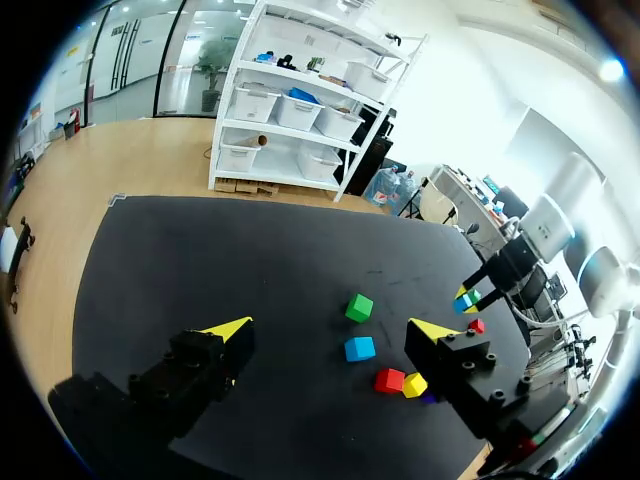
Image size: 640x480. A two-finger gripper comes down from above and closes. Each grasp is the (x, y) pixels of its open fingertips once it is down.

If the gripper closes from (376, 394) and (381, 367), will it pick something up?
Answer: Yes

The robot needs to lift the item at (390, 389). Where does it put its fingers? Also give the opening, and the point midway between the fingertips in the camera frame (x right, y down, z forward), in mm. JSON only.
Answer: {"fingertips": [[382, 401], [390, 364]], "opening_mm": 63, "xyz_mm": [84, 204, 253]}

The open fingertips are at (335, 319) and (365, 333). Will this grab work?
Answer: No

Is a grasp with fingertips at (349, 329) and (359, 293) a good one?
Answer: Yes

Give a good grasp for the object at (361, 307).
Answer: [[341, 303], [369, 318]]

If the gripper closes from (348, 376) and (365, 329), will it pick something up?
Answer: Yes

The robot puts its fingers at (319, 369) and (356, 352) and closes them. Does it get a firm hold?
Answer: No

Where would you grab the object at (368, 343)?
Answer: [[350, 328], [362, 375]]

